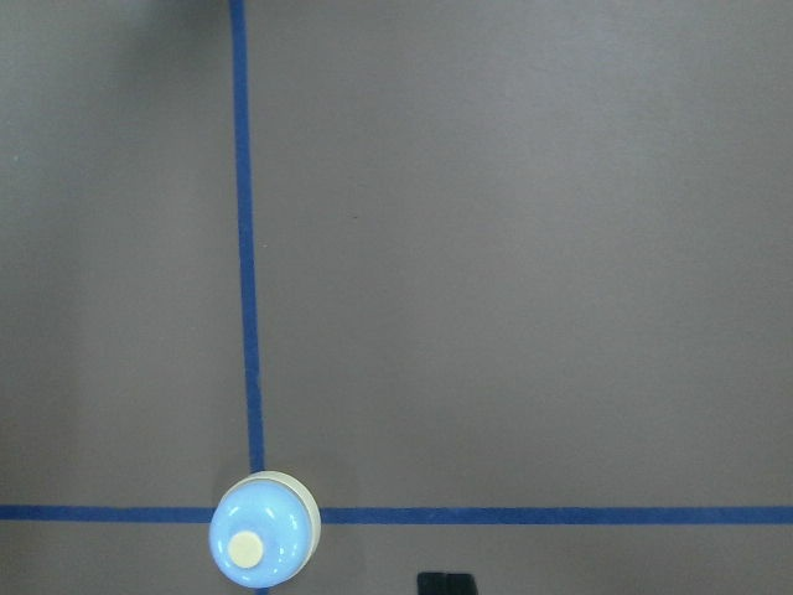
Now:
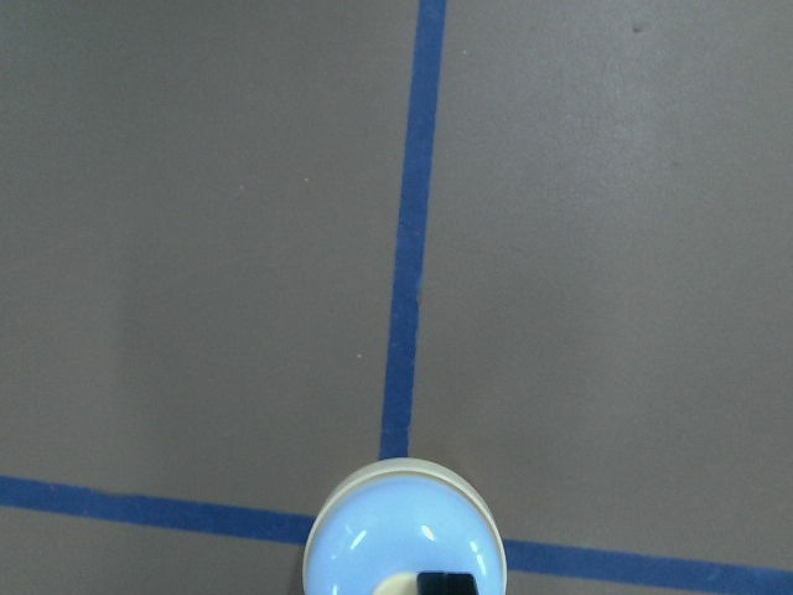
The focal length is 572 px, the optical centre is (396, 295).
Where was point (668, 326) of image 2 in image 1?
[453, 387]
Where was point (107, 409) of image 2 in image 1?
[150, 465]
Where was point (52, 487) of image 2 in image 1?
[125, 511]
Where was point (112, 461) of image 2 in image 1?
[155, 493]
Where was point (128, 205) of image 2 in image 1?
[150, 349]
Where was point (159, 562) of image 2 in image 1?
[186, 547]
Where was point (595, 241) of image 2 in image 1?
[407, 342]
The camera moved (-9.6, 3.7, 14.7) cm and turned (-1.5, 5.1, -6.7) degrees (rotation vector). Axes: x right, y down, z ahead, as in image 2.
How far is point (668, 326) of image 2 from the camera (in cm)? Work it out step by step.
Same point in image 1: (453, 387)
Lens distortion: small
Corrected for the turn = (453, 387) rotated by (1.5, -5.1, 6.7) degrees = (392, 374)
Shift in x = 392 − 668 = -276 px
Pixels from centre = 392 − 396 = -4 px
Depth = (focal length × move right − pixels from centre × move ahead) ÷ shift = (572 × (-9.6) − (-4) × 14.7) ÷ (-276) = (-5491.2 − (-58.8)) ÷ (-276) = -5432.4 ÷ (-276) = 19.7 cm
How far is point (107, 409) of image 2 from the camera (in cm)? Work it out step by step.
Same point in image 1: (150, 465)
Lens distortion: small
Corrected for the turn = (150, 465) rotated by (1.5, -5.1, 6.7) degrees = (71, 422)
Shift in x = 71 − 107 = -36 px
Pixels from centre = 71 − 396 = -325 px
Depth = (focal length × move right − pixels from centre × move ahead) ÷ shift = (572 × (-9.6) − (-325) × 14.7) ÷ (-36) = (-5491.2 − (-4777.5)) ÷ (-36) = -713.7 ÷ (-36) = 19.8 cm
